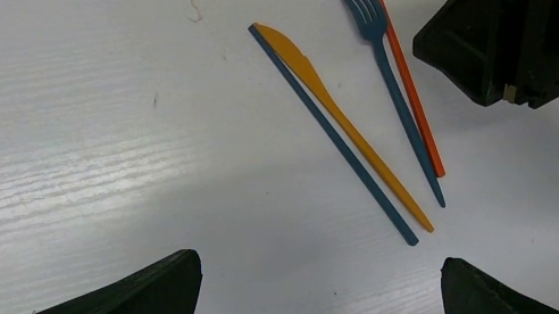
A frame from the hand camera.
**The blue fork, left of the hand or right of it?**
right

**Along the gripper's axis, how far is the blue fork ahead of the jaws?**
21.2 centimeters

